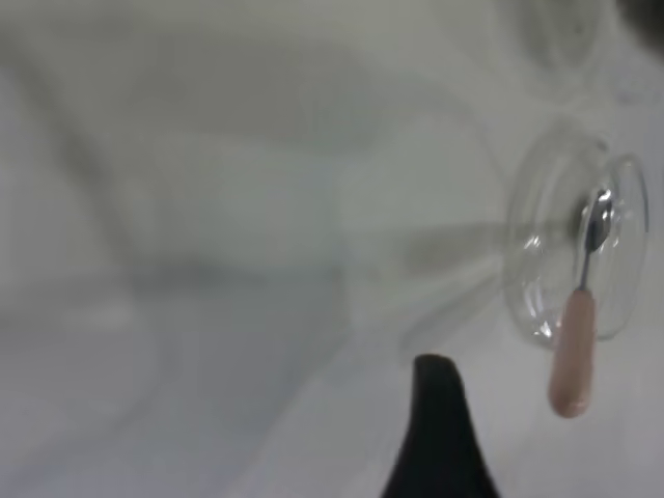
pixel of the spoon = (x=573, y=358)
